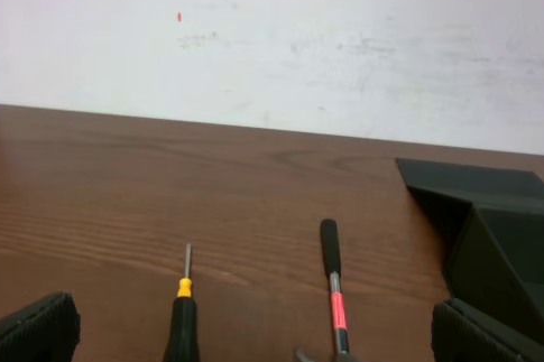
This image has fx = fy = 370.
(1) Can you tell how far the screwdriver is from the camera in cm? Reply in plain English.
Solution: Depth: 24 centimeters.
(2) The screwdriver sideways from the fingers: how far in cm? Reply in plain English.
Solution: 5 centimeters to the left or so.
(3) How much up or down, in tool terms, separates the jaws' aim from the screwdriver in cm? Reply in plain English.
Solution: Looks like 14 centimeters down.
